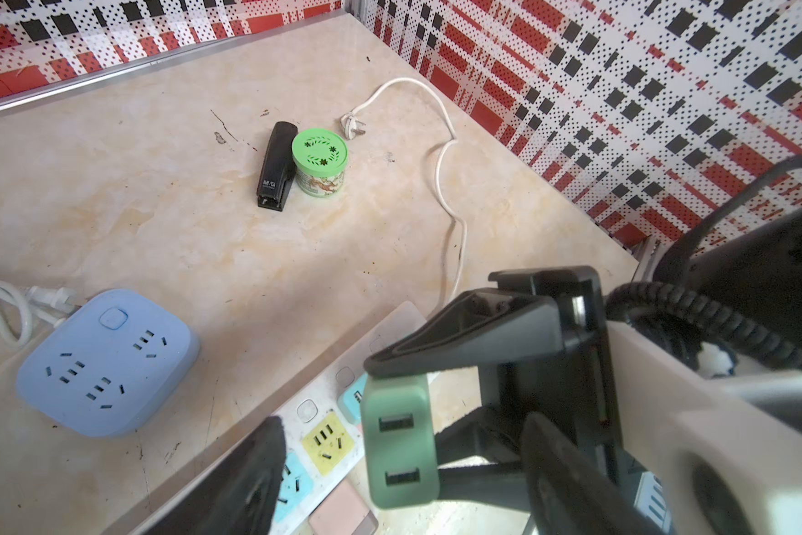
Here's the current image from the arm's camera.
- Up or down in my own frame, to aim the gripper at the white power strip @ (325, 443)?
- Down
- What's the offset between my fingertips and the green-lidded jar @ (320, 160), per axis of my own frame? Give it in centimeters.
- 9.8 cm to the left, 1.8 cm up and 33.0 cm forward
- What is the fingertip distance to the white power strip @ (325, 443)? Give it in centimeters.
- Approx. 21.2 cm
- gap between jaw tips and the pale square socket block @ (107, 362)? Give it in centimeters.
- Approx. 29.5 cm
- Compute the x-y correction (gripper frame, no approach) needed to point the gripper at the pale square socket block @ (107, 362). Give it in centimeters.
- 24.4 cm to the left and 9.9 cm down
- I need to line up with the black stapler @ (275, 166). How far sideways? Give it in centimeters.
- 15.0 cm to the left
